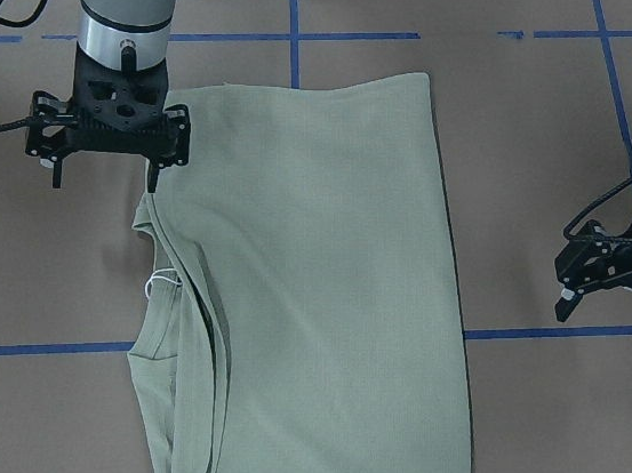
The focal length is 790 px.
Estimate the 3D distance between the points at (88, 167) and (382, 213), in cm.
34.3
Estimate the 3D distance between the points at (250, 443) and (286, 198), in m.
0.275
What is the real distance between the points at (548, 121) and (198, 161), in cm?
42.4
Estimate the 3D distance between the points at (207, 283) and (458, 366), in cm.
27.8
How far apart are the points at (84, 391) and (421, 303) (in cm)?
36.1
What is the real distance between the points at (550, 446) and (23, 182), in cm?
64.1
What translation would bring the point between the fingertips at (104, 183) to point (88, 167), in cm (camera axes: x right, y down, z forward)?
-4.9, -2.5, 9.6
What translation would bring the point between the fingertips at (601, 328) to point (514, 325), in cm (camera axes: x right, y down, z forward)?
-6.5, 0.7, 9.2
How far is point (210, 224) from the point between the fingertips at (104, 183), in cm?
12.0
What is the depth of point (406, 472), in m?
0.760
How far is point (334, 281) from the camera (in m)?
0.851
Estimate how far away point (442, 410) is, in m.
0.793
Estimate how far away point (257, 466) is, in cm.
77.2
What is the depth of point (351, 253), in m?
0.869
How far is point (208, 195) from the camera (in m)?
0.892
